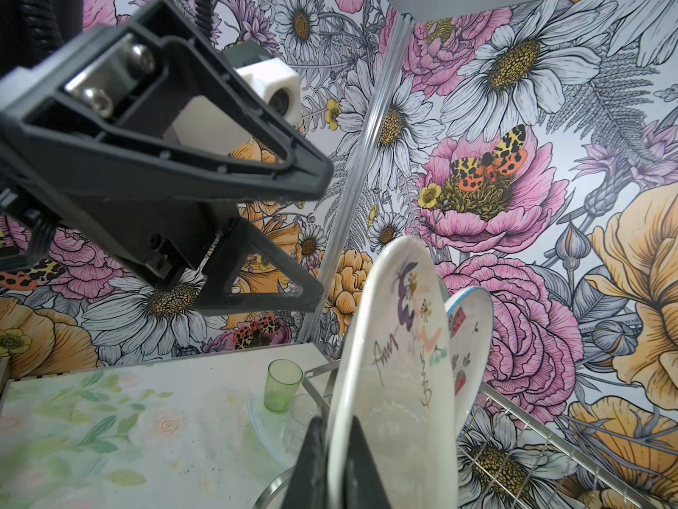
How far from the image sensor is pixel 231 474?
1.606ft

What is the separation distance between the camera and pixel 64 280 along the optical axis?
0.56m

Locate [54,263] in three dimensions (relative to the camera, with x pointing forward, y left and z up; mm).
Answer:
(548, 559, -17)

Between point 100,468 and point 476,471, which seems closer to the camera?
point 100,468

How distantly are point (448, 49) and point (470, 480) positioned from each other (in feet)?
3.02

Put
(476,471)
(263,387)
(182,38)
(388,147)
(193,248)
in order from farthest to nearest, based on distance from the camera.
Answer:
(388,147) → (263,387) → (476,471) → (193,248) → (182,38)

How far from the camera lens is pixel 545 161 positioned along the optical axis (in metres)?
0.55

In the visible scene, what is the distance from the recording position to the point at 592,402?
46.0 centimetres

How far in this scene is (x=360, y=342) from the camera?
8.2 centimetres

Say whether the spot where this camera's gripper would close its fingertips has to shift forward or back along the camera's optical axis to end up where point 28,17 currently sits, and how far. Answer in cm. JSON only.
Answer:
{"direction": "forward", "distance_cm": 3.2}

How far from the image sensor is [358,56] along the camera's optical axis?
2.548 feet

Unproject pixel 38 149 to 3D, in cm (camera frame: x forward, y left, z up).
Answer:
(7.1, 7.5, 2.4)

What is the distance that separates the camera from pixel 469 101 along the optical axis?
0.68 meters

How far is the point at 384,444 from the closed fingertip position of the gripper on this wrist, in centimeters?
3.6

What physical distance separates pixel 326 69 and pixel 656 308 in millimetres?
775

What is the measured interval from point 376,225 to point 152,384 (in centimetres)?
66.9

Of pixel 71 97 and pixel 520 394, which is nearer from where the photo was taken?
pixel 71 97

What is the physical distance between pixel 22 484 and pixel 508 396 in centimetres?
80.6

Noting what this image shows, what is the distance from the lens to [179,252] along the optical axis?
6.43 inches

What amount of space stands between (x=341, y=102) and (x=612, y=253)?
0.66m

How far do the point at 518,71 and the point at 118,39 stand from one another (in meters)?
0.73

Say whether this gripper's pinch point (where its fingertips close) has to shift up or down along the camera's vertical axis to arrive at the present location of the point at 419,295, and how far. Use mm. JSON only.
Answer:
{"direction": "up", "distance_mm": 35}

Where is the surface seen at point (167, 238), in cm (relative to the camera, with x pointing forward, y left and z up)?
(14.6, 8.9, 0.7)

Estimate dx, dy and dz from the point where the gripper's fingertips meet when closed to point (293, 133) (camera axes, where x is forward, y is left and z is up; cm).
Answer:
(0.5, 1.3, 9.2)

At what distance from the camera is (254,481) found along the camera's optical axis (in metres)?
0.49

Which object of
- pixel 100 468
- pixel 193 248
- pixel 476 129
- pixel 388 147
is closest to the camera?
pixel 193 248

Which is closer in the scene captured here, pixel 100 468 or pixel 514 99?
pixel 100 468
